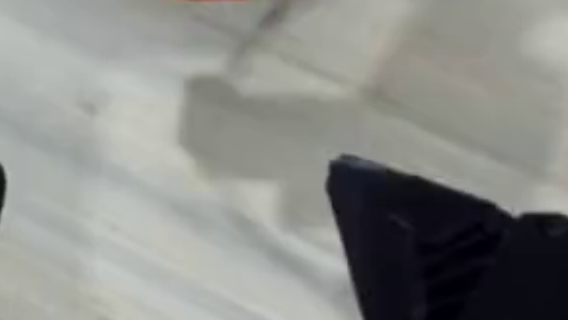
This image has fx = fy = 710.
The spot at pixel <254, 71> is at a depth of 41.0cm.
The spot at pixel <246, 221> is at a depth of 43.3cm.
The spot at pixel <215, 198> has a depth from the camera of 43.0cm.
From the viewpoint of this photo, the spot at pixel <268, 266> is 43.9cm away.
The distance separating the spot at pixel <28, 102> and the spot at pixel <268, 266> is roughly 17.8cm.
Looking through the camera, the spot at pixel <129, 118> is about 42.1cm away.
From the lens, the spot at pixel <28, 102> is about 42.3cm away.
